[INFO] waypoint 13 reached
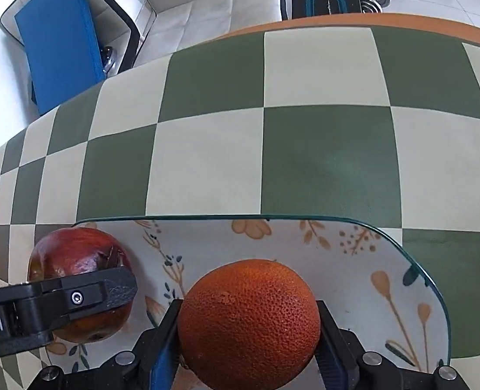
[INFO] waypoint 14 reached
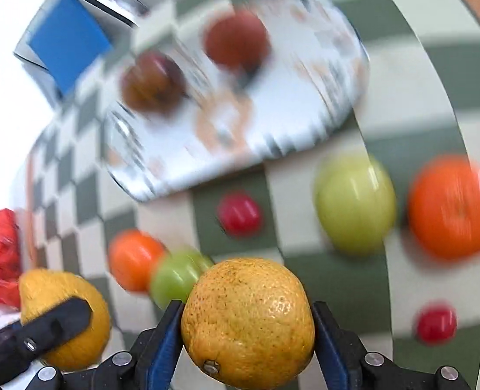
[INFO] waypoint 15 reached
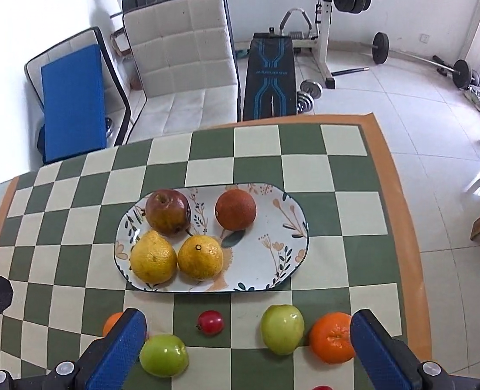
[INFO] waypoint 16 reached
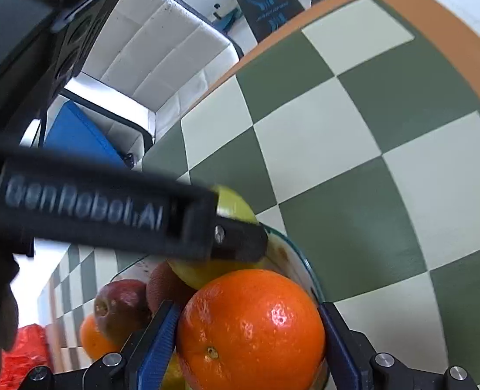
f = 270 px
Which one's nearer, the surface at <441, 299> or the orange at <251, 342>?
orange at <251, 342>
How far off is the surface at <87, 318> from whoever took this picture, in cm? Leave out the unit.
23.2
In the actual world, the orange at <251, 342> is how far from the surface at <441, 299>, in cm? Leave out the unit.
11.0
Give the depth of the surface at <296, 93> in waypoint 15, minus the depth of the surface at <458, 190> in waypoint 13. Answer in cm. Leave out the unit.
130.1
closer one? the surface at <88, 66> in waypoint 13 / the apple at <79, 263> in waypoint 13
apple at <79, 263> in waypoint 13
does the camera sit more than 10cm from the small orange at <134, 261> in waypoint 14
Yep
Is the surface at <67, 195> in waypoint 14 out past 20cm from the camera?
Yep
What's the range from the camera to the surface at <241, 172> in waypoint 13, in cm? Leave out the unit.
16.1
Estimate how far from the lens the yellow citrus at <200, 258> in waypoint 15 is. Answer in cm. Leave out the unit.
30.8
